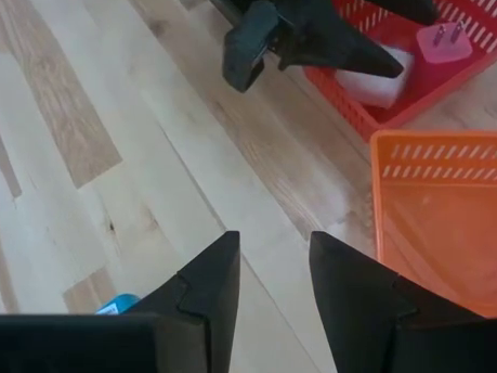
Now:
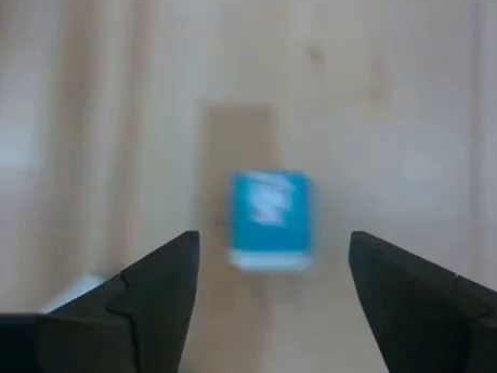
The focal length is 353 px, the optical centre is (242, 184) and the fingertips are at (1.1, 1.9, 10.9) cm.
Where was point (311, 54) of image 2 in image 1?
[109, 225]
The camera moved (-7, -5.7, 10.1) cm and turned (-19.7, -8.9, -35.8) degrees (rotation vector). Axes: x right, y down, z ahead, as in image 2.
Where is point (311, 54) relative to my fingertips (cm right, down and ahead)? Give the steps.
In image 1: (109, 225)
Lens distortion: small
Corrected for the turn = (109, 225) rotated by (19.7, 8.9, 35.8) degrees = (199, 40)
Disparity in x = 199 - 311 = -112 px
Pixels from centre = 199 - 242 = -43 px
Depth = (focal length * move right - pixels from centre * move ahead) / disparity = (353 * (-7) - (-43) * 10.1) / (-112) = (-2471 - (-434.3)) / (-112) = -2036.7 / (-112) = 18.2 cm
Right of the camera = (x - centre x) * depth / focal length = (311 - 242) * 18.2 / 353 = 3.6 cm
Down from the camera = (y - centre y) * depth / focal length = (54 - 184) * 18.2 / 353 = -6.7 cm
Offset = (right, down, depth) - fingertips = (3.6, -6.7, 18.2) - (1.1, 1.9, 10.9) = (2.5, -8.6, 7.3) cm
Between the fingers? no
